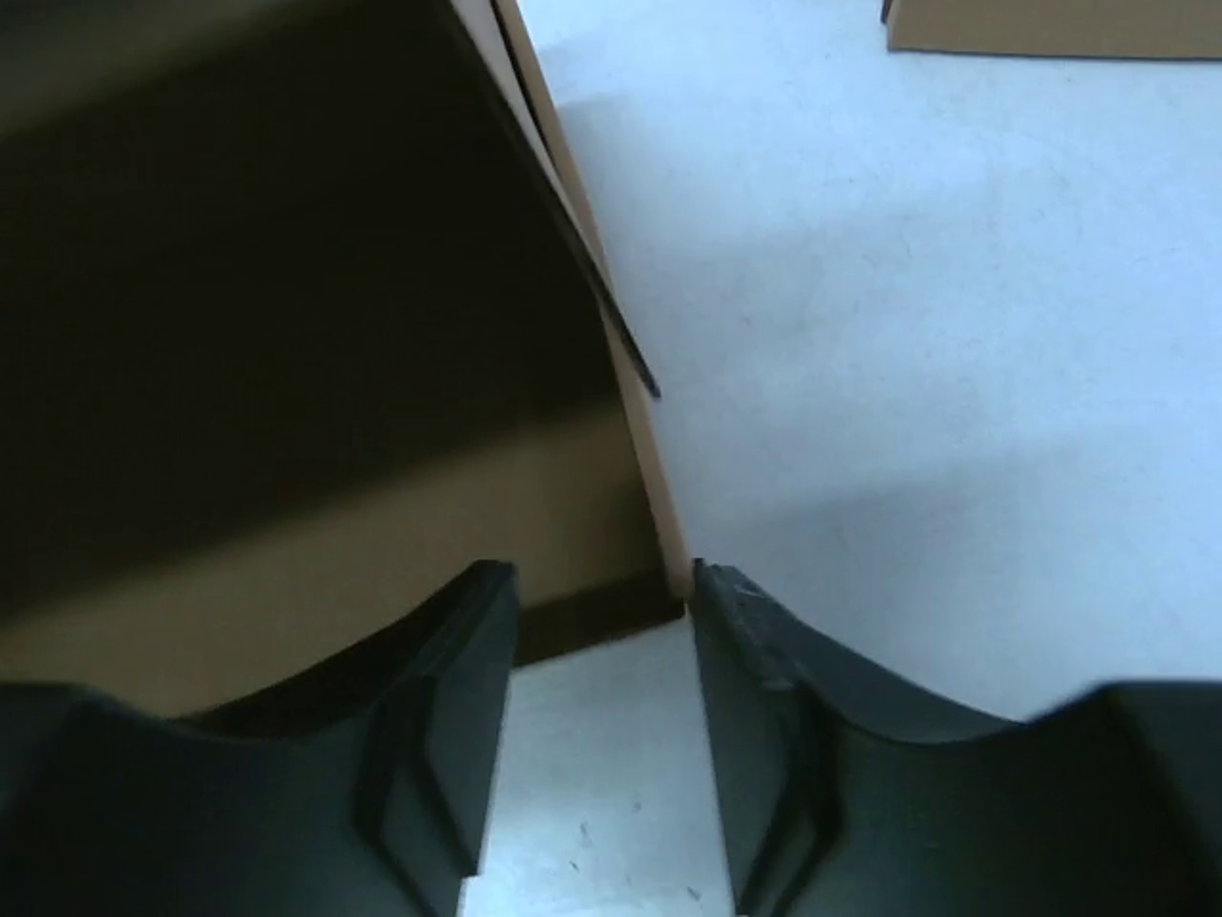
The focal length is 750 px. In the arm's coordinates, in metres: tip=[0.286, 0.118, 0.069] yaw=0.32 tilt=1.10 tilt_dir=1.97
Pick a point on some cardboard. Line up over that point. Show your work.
Cardboard: pixel (944, 33)
Where the gripper would land: (632, 574)
Error right in the picture ~ 0.101 m
Error up in the picture ~ 0.169 m
Picture right, in the arm's axes = (cos(yaw), sin(yaw)) = (cos(0.32), sin(0.32)) = (0.949, 0.315)
Picture up, in the arm's axes = (-sin(yaw), cos(yaw)) = (-0.315, 0.949)
Move = error right * picture right + error up * picture up = 0.101 * (0.949, 0.315) + 0.169 * (-0.315, 0.949) = (0.043, 0.192) m
Target = tip + move = (0.286, 0.118) + (0.043, 0.192) = (0.329, 0.310) m
Distance to move = sqrt(0.043**2 + 0.192**2) = 0.197 m
Lined up already (within 0.02 m)? 0.197 >= 0.02, so no
